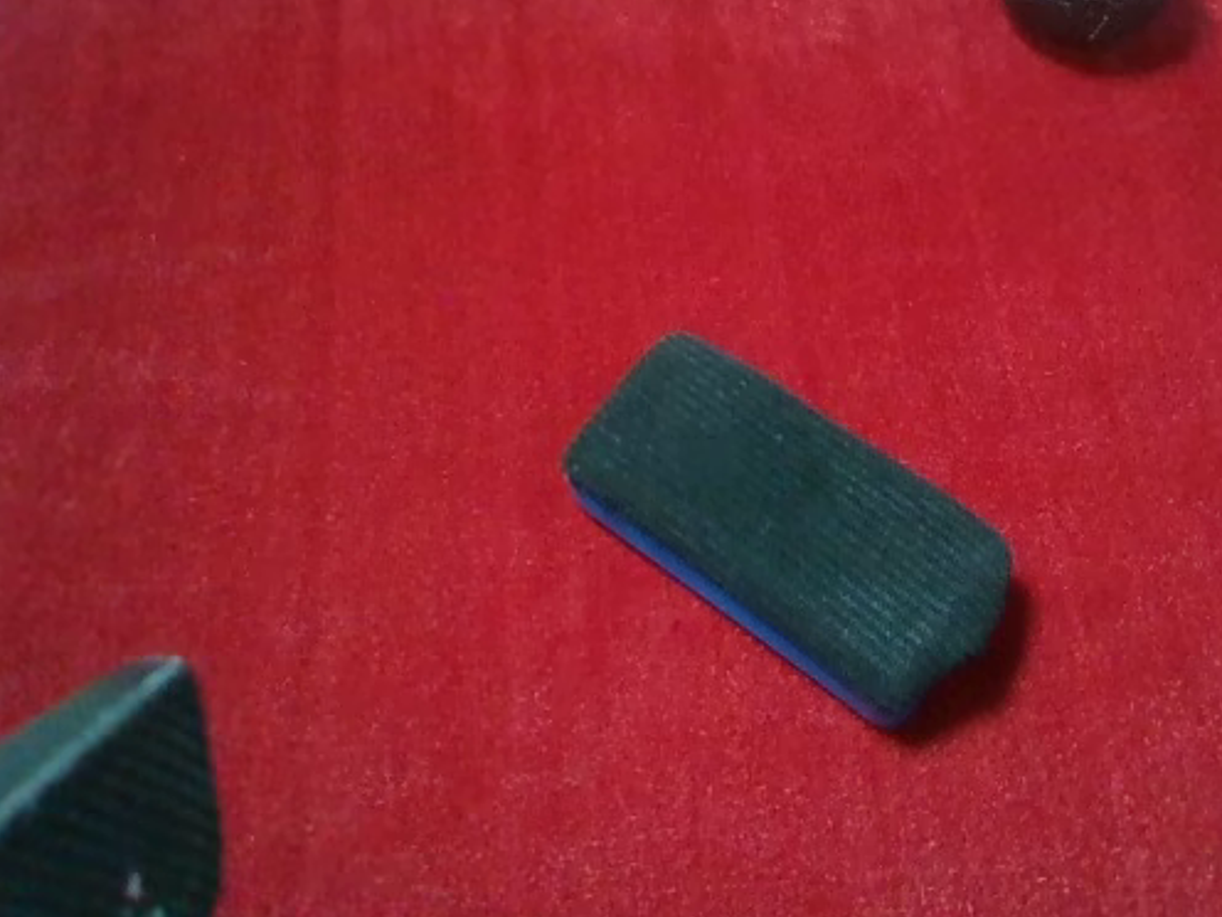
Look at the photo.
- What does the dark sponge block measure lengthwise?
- The real-world length of the dark sponge block comes to approximately 116 mm.
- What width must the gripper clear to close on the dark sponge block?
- For the dark sponge block, the width is 55 mm.
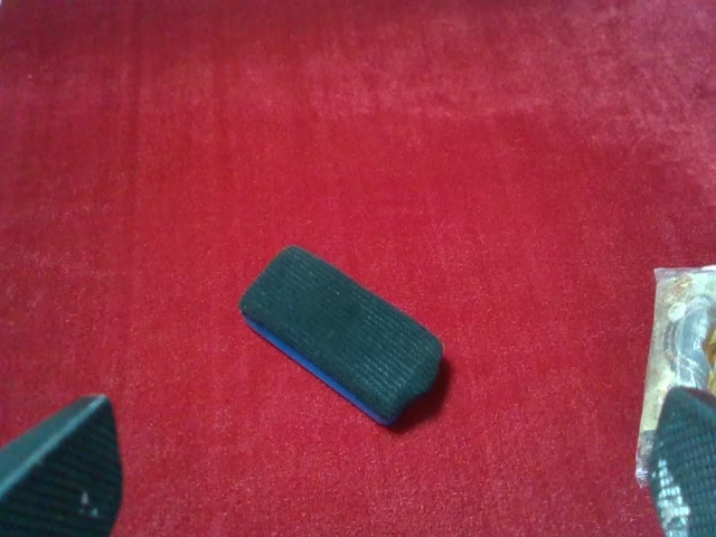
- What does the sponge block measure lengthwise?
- The real-world length of the sponge block comes to approximately 115 mm.
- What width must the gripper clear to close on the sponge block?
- For the sponge block, the width is 55 mm.
